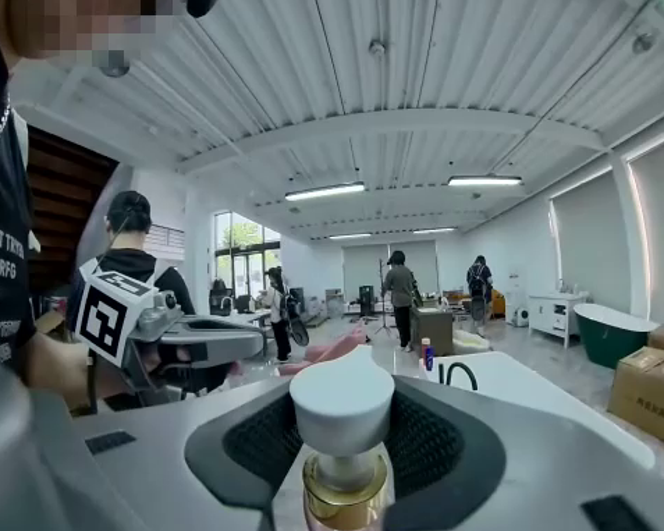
Pixel x=198, y=245 is how far from the camera? In meters, please. 2.54 metres
Now find how far pixel x=387, y=351 is from pixel x=504, y=244. In meters, please. 4.09 metres
How far does pixel x=439, y=159 lie from the point of view of this shot? In meters, please. 2.62 metres
So how far away from us is pixel x=432, y=240 in this picture? In meters, please. 5.43 metres
What distance is pixel x=486, y=112 from the camera at? In meters, please. 1.56 metres
Would pixel x=304, y=250 be farther from the viewpoint than pixel x=387, y=351? Reply YES or NO. YES
Looking at this photo, what's the depth of pixel x=504, y=244? In meters, please. 4.30 metres
